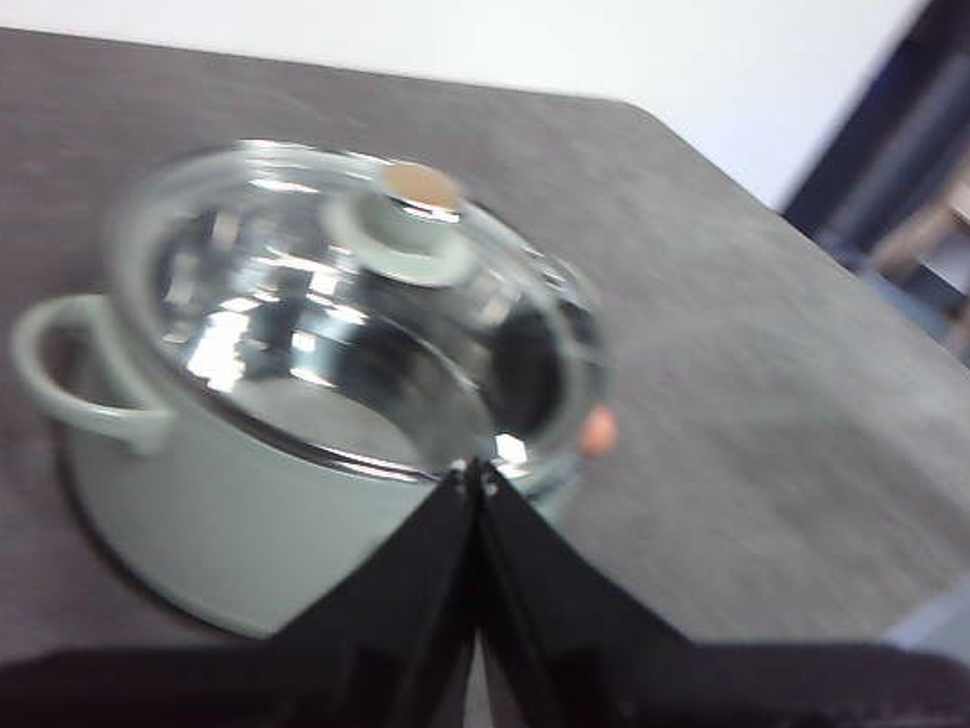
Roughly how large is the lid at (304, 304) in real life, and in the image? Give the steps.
True span: about 23.2 cm
Edge pixels: (109, 269), (600, 357)
Apparent span = sqrt((600 - 109)^2 + (357 - 269)^2) = 499 px
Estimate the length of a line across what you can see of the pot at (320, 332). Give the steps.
True span: about 26.4 cm
Edge pixels: (68, 460), (557, 261)
Apparent span = sqrt((557 - 68)^2 + (460 - 261)^2) = 528 px
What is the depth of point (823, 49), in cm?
139.9
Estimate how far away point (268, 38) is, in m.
0.847
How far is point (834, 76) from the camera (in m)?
1.476
